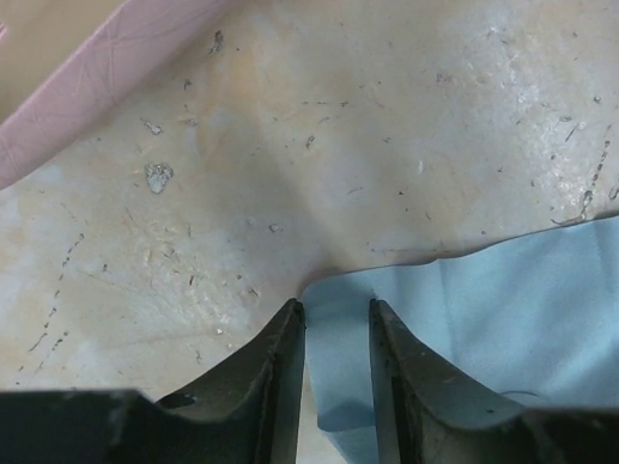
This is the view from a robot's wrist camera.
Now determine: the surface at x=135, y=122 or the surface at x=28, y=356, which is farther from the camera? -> I'd go with the surface at x=28, y=356.
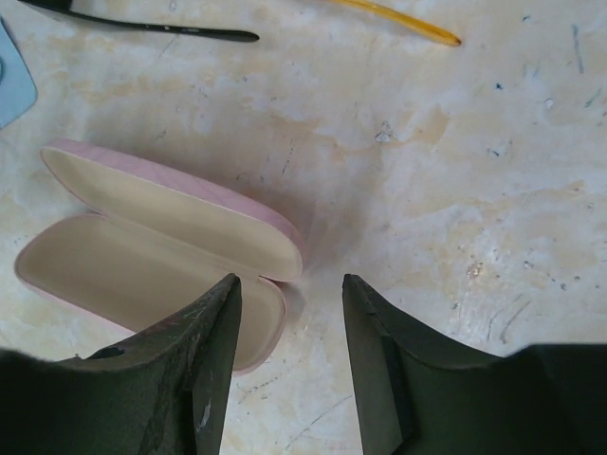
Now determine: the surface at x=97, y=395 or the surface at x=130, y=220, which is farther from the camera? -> I'd go with the surface at x=130, y=220.
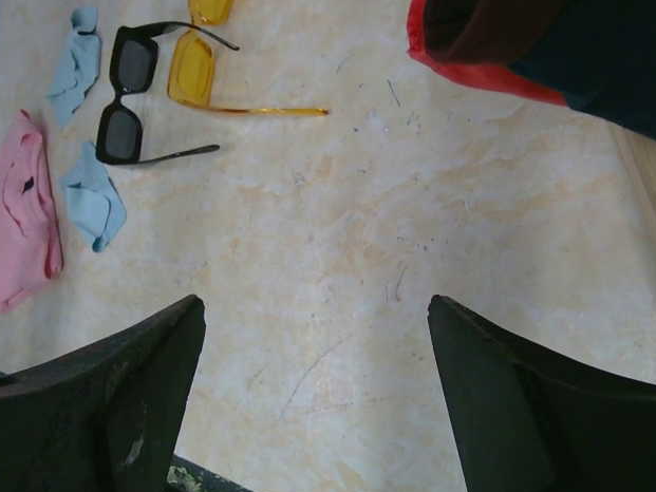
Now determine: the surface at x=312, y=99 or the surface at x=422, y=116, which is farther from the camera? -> I'd go with the surface at x=312, y=99.
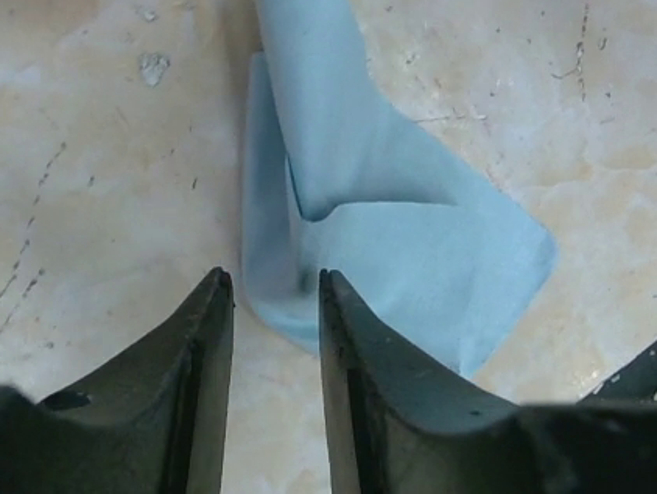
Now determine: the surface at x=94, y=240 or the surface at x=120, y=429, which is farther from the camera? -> I'd go with the surface at x=94, y=240.
